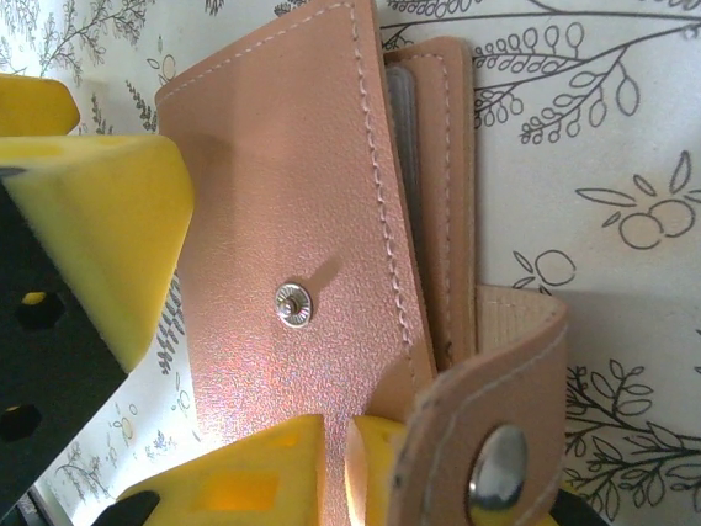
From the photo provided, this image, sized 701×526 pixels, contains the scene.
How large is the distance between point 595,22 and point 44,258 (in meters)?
0.081

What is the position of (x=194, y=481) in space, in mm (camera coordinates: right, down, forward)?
(-22, 30, 66)

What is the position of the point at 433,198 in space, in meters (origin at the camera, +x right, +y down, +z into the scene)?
(0.013, -0.010, 0.078)

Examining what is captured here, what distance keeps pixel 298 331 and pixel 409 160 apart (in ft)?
0.125

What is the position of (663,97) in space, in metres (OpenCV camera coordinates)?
(0.040, -0.021, 0.062)

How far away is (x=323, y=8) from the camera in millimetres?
77

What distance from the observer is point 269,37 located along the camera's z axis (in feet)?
0.279

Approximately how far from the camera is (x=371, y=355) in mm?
83

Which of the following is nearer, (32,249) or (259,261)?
(32,249)

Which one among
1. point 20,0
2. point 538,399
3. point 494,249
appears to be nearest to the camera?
point 538,399

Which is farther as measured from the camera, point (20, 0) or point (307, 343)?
point (20, 0)

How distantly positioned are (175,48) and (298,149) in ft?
0.249

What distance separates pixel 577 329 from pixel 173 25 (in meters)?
0.130

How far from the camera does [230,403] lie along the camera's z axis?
0.370ft

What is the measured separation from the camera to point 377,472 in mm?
69

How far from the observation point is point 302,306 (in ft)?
0.295

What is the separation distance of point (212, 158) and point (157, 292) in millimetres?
33

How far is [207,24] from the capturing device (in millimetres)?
122

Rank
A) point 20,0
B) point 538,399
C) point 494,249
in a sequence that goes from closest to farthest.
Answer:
1. point 538,399
2. point 494,249
3. point 20,0

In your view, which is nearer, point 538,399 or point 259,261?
point 538,399

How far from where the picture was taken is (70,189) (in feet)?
0.207

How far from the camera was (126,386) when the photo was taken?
19.0 cm

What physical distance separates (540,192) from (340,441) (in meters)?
0.057
